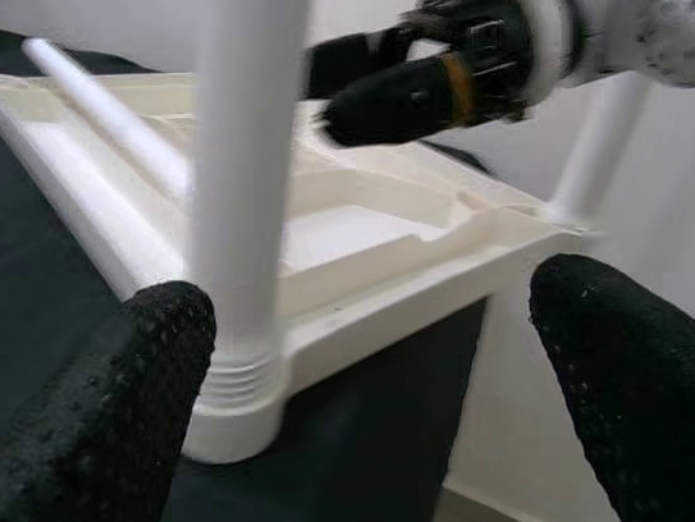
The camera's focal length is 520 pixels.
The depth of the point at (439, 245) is 35 cm.
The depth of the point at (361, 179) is 45 cm.
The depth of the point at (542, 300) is 10 cm.
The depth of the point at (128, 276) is 28 cm.
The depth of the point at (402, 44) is 27 cm.
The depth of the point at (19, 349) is 25 cm.
